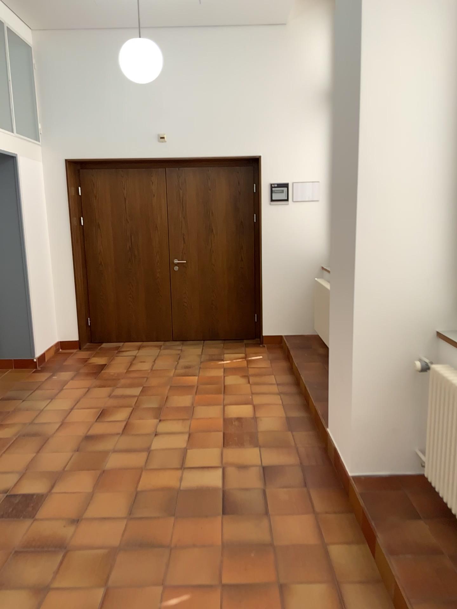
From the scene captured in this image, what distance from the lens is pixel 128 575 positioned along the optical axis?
2234 mm

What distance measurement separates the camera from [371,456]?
9.36 ft

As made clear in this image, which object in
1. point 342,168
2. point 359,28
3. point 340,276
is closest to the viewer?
point 359,28

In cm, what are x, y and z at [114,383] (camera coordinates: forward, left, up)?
(470, 105, -79)

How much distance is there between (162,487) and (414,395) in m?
1.52

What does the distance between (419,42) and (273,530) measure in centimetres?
251

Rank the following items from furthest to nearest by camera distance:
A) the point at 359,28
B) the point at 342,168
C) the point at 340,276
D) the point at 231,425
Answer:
the point at 231,425, the point at 340,276, the point at 342,168, the point at 359,28

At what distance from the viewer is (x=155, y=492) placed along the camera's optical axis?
2875 millimetres

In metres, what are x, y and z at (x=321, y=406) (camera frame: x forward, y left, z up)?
(3.97, -0.74, -0.85)

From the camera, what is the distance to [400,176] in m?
2.58

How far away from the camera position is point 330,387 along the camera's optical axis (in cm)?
297

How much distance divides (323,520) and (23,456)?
196 centimetres

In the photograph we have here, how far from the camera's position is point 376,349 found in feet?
9.02

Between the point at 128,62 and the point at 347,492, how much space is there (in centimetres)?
366

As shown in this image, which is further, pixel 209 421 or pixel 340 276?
pixel 209 421

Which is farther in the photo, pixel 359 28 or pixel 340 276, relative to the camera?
pixel 340 276

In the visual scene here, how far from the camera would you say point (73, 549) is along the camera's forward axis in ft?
7.90

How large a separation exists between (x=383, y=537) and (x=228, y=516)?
790mm

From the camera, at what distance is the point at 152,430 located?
368cm

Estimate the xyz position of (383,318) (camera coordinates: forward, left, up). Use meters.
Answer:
(2.72, -0.84, -0.11)

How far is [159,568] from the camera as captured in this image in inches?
89.5

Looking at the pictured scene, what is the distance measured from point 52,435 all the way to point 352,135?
280 centimetres
